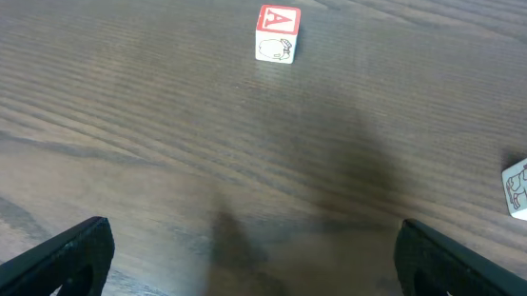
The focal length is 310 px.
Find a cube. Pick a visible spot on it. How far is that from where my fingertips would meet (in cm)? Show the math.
Where the fingertips would meet: at (248, 234), depth ≈ 9.5 cm
Cube: at (278, 28), depth ≈ 22.4 cm
Ahead = object depth - fingertip depth = 22.4 - 9.5 = 12.9 cm
Right of the fingertips ≈ 2.0 cm
Down from the fingertips ≈ -10.4 cm
Total distance = √(ahead² + right² + down²) = √(12.9² + 2.0² + (-10.4)²) = 16.7 cm
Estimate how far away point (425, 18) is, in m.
0.271
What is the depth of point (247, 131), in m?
0.215
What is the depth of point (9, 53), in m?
0.254
